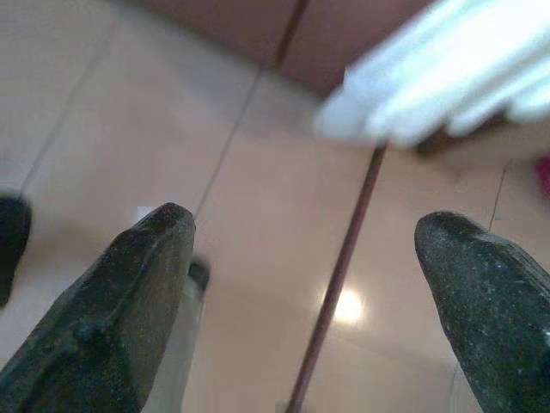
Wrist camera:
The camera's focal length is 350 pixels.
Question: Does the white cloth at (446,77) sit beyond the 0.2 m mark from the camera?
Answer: yes

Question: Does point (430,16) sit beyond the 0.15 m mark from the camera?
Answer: yes

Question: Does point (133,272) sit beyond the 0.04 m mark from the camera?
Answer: yes

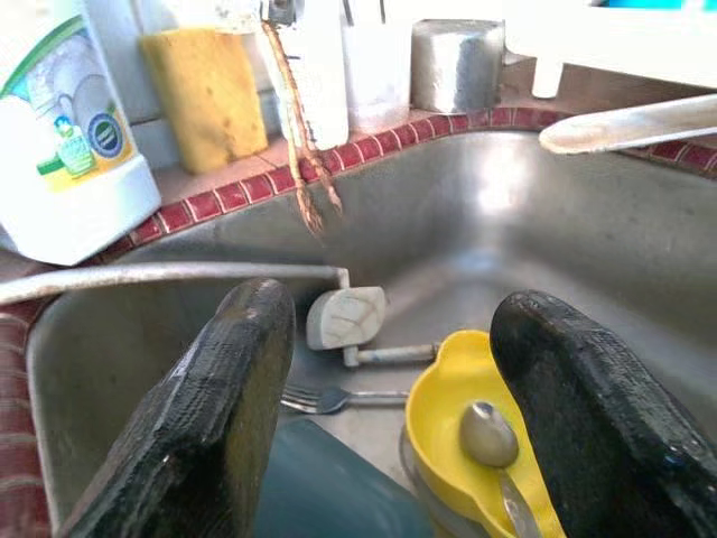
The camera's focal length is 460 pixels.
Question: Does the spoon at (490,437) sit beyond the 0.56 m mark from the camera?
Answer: no

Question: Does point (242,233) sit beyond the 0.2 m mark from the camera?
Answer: yes

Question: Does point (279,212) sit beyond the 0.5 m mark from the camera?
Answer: no

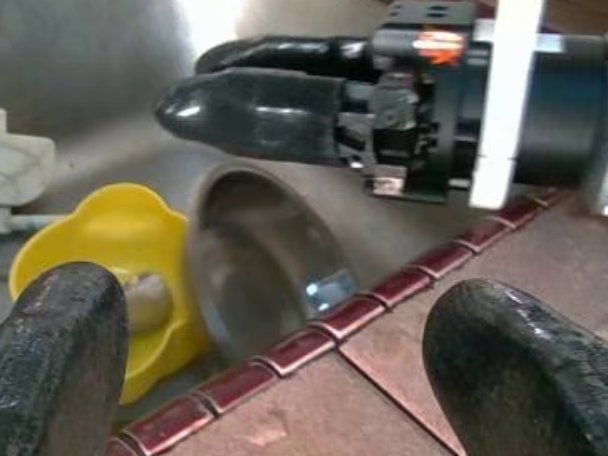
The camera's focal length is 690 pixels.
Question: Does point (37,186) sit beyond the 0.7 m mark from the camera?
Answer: no

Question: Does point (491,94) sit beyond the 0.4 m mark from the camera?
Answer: no

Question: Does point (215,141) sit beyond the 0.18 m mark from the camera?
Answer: yes

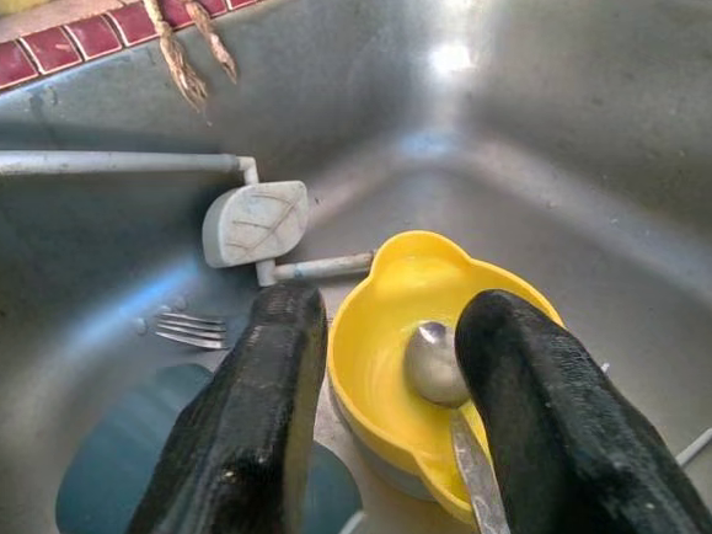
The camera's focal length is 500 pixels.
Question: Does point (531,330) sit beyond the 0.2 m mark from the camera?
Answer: no

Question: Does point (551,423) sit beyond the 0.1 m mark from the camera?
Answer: no

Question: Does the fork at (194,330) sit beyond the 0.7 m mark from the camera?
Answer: no

